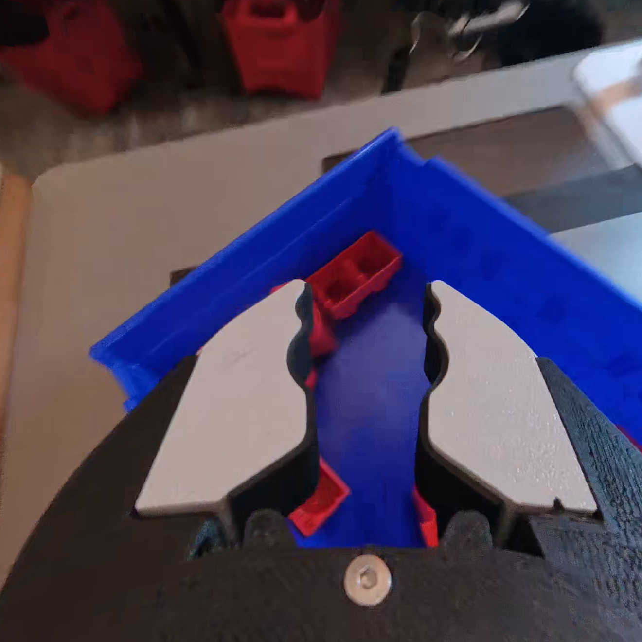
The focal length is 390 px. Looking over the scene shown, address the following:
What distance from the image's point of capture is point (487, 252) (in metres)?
0.23

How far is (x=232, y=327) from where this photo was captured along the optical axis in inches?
4.18

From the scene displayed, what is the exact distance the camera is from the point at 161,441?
77 mm

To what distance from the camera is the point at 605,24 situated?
1.39 meters

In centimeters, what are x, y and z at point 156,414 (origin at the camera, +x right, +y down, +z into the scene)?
(-3.2, 1.8, 8.3)

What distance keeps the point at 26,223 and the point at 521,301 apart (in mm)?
423

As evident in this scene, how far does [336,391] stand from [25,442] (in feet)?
0.73

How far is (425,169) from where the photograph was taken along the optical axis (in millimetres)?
230

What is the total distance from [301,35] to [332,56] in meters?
0.30

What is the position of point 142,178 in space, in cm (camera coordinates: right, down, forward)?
(-16.5, -13.6, 39.1)

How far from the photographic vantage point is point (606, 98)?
341mm

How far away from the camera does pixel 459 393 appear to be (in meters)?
0.08

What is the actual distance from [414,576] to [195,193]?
37.9 centimetres

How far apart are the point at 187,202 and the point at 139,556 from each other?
0.35m

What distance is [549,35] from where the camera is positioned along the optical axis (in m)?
1.32

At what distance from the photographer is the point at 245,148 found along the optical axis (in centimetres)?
38.8

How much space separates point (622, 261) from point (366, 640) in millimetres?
346

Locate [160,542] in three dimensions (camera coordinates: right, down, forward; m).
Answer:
(-0.023, 0.032, 0.061)
